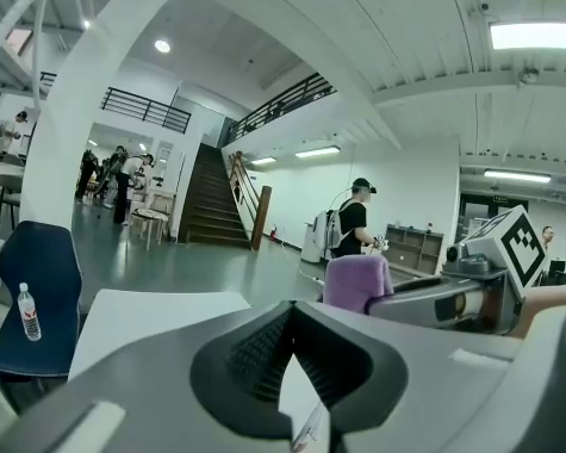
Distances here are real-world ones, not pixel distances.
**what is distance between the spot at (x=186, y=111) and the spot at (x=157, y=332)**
About 7180 mm apart.

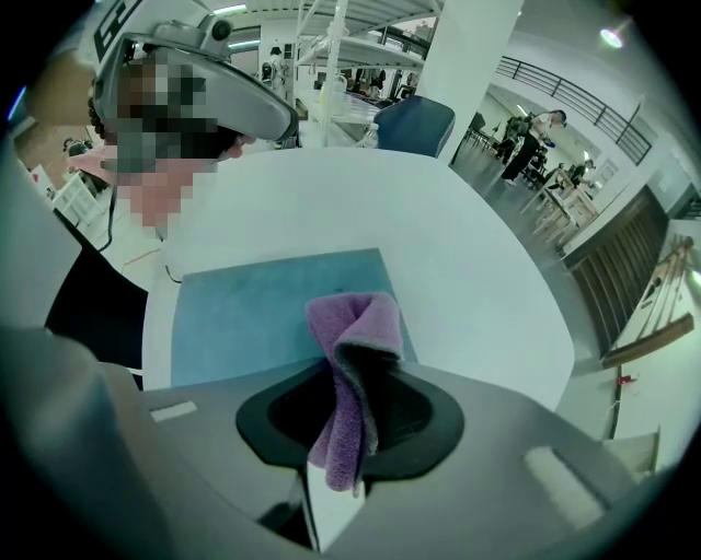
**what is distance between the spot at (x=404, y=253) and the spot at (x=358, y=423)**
About 171 mm apart.

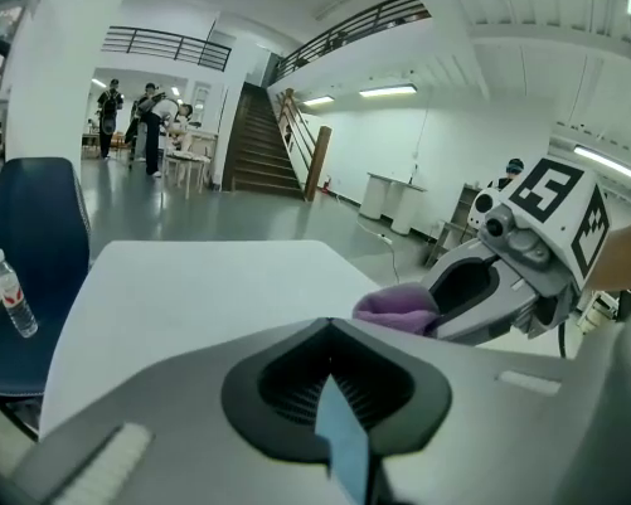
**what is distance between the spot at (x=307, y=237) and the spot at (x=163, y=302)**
About 1573 mm apart.

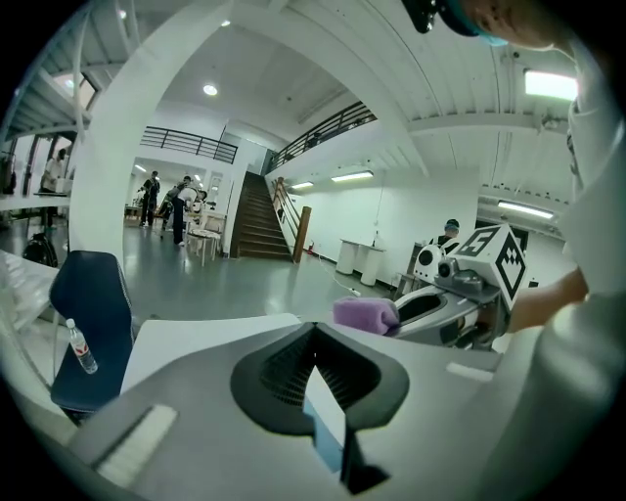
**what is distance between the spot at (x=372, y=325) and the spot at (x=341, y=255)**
About 3218 mm apart.

